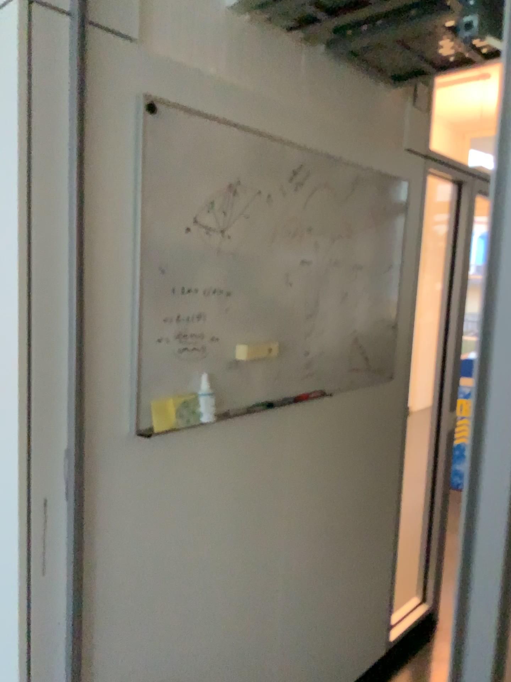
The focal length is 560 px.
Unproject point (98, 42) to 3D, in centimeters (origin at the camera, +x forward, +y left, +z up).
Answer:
(113, 32, 59)

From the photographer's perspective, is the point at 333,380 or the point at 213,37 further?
the point at 333,380

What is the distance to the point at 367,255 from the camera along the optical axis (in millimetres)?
1931

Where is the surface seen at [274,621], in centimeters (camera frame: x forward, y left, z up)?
(180, -6, -93)

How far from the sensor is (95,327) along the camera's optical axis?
3.90ft

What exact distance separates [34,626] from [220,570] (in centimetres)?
55

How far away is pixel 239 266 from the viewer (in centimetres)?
148

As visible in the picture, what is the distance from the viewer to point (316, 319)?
1749mm

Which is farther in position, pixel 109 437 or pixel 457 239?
pixel 457 239

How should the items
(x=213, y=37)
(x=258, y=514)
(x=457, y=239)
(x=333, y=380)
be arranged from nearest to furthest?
(x=213, y=37), (x=258, y=514), (x=333, y=380), (x=457, y=239)

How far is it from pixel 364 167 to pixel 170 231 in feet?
2.88

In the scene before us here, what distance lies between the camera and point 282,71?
1.56 m

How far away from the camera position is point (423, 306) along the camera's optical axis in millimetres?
3430

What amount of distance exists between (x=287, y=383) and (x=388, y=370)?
2.05 feet

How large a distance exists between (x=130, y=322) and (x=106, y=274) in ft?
0.39

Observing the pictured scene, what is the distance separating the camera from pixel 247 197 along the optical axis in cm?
147

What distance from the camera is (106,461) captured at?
4.13 ft

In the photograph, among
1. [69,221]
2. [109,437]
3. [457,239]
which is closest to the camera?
[69,221]

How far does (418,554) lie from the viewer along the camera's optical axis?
8.92 feet

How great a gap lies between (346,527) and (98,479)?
1.15 m

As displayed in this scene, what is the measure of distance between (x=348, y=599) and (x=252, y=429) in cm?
98

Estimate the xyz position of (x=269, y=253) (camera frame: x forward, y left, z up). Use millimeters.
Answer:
(1552, -40, 224)

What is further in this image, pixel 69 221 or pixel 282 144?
pixel 282 144
